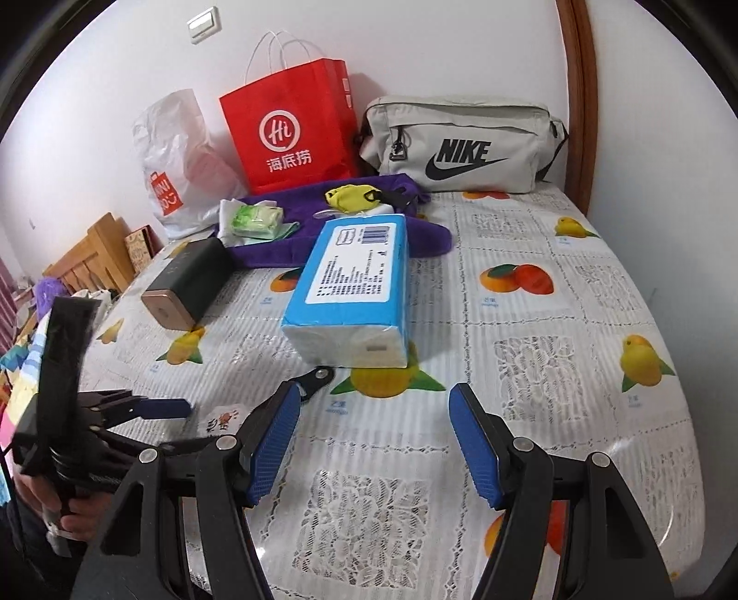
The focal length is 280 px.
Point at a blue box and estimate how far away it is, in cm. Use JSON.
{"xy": [344, 315], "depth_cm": 19.8}
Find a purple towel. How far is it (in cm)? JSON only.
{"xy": [429, 240], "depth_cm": 32.0}
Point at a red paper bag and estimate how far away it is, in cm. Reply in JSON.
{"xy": [290, 122], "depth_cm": 41.0}
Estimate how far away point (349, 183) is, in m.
0.470
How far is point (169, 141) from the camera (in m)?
0.369
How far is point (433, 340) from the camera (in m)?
0.241
